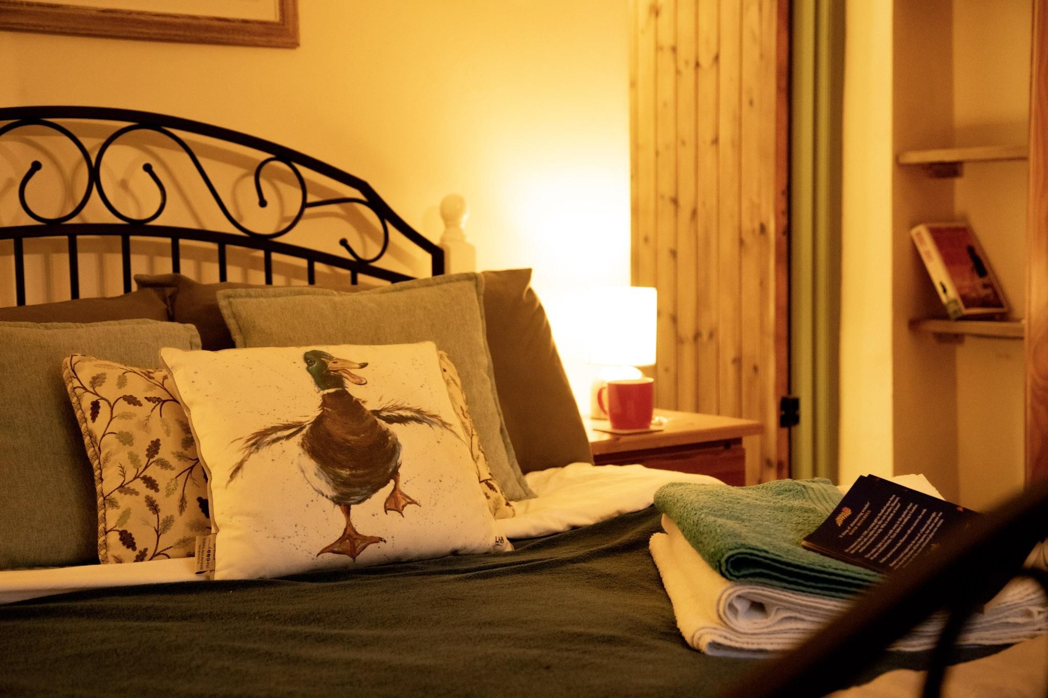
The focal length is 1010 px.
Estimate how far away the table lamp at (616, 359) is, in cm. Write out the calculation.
Edge pixels: (609, 287), (607, 418)
Actual span ≈ 32.1 cm
Span in pixels = sqrt((609 - 607)^2 + (418 - 287)^2) = 131 px
Distance from the camera = focal length * actual span / span in pixels = 1010 * 32.1 / 131 = 247.5 cm
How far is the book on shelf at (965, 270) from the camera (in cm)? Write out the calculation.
Edge pixels: (936, 223), (980, 318)
Actual span ≈ 30.2 cm
Span in pixels = sqrt((980 - 936)^2 + (318 - 223)^2) = 105 px
Distance from the camera = focal length * actual span / span in pixels = 1010 * 30.2 / 105 = 290.5 cm
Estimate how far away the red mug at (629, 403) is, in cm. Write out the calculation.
Edge pixels: (599, 403), (653, 403)
Actual span ≈ 12.7 cm
Span in pixels = 653 - 599 = 54 px
Distance from the camera = focal length * actual span / span in pixels = 1010 * 12.7 / 54 = 237.5 cm
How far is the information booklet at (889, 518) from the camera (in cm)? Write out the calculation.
Edge pixels: (803, 545), (974, 513)
Actual span ≈ 19.8 cm
Span in pixels = sqrt((974 - 803)^2 + (545 - 513)^2) = 174 px
Distance from the camera = focal length * actual span / span in pixels = 1010 * 19.8 / 174 = 114.9 cm
